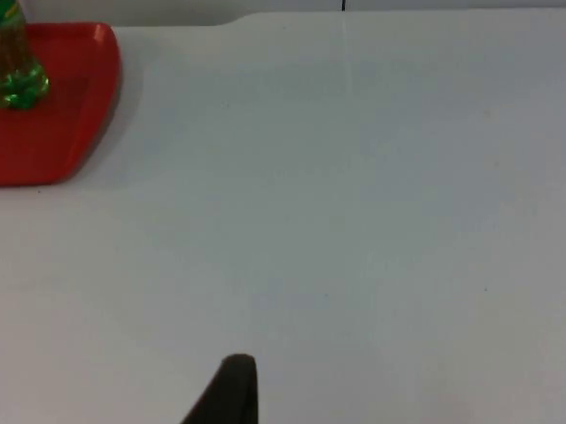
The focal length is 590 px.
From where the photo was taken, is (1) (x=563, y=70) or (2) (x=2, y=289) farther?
(1) (x=563, y=70)

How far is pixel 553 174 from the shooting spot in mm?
549

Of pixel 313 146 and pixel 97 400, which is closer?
pixel 97 400

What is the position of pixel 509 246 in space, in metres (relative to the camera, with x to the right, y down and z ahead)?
(0.188, 0.029, 0.492)

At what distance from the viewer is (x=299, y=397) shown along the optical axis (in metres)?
0.405

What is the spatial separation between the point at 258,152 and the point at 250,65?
14.4cm

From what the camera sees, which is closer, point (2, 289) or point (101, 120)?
point (2, 289)

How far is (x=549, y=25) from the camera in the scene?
28.20 inches

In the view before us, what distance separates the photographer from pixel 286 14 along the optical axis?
73.7cm

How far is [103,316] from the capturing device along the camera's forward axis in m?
0.450

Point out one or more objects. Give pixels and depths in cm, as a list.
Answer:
- tray (61, 129): 58.9 cm

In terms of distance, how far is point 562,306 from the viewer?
45.3cm

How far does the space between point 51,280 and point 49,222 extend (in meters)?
0.063

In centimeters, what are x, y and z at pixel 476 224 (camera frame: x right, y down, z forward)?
(16.6, 1.1, 50.8)

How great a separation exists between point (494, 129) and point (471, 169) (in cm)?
6.4

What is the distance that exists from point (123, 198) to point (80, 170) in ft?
0.192

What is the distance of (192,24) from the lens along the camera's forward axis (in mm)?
751

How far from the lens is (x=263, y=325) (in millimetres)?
443
